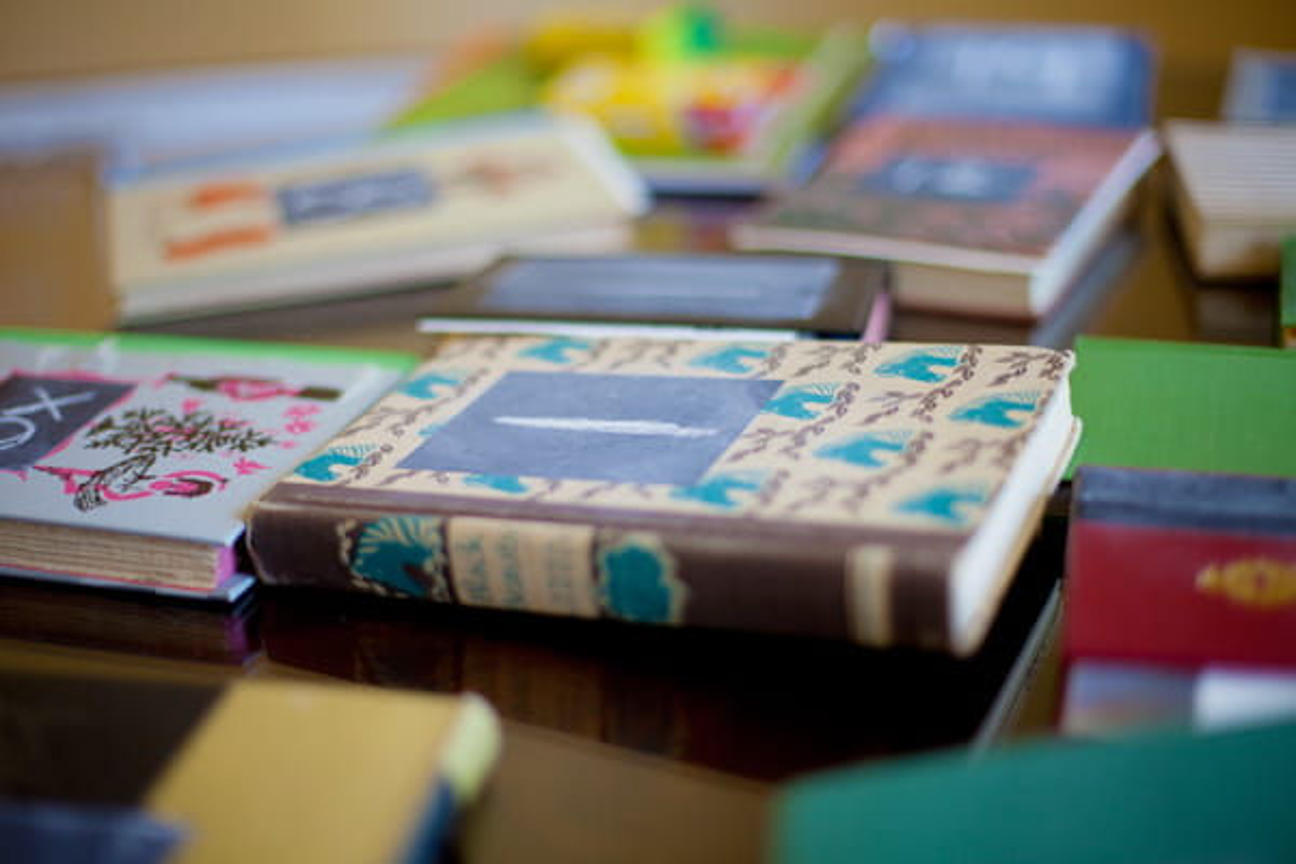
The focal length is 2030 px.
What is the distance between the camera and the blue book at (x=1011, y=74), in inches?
about 38.2in
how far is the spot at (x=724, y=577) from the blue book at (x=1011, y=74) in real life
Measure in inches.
about 20.4in
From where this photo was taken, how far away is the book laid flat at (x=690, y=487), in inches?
about 21.6in
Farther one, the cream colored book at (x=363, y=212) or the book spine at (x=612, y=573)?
the cream colored book
